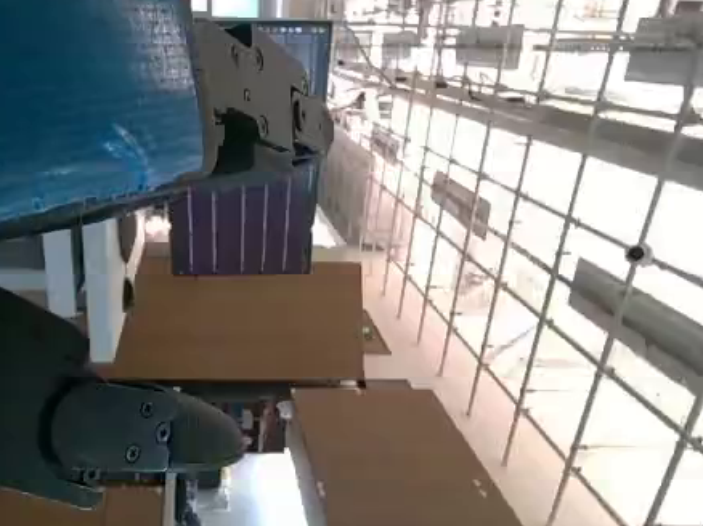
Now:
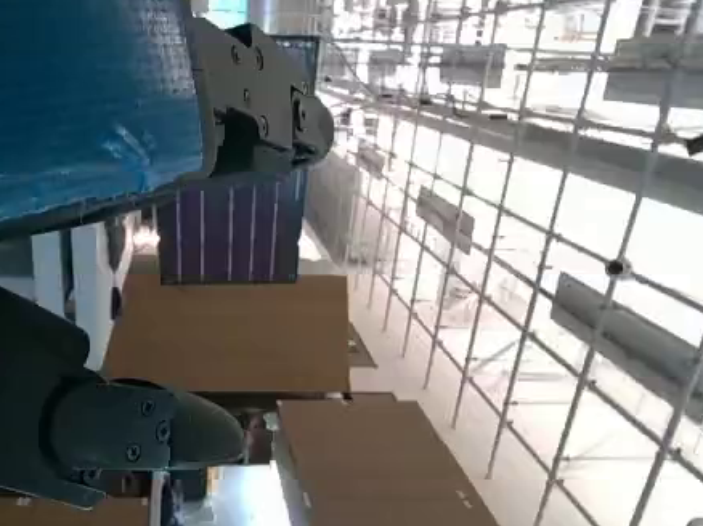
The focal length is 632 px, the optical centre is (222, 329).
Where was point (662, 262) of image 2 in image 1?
[684, 247]
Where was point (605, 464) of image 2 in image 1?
[624, 452]
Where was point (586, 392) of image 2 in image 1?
[605, 379]
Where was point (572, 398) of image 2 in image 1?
[590, 385]
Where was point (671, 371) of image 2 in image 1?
[693, 359]
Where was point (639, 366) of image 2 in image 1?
[659, 353]
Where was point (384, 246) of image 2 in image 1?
[398, 232]
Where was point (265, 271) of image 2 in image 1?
[278, 262]
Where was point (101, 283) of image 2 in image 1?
[113, 274]
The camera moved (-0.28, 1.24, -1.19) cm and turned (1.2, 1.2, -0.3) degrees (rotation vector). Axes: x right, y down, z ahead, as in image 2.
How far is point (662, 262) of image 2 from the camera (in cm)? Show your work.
Match in image 1: (684, 247)
Lens distortion: small
Without the rotation = (684, 247) rotated by (-1.2, -1.2, 0.3) degrees = (663, 264)
Disparity in y = 264 - 262 = 2 px, too small to triangulate
Estimated depth ≈ 283.4 cm
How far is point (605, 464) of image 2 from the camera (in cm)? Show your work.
Match in image 1: (624, 452)
Lens distortion: small
Without the rotation = (624, 452) rotated by (-1.2, -1.2, 0.3) degrees = (607, 466)
Disparity in x = 607 - 605 = 2 px, too small to triangulate
Estimated depth ≈ 305.7 cm
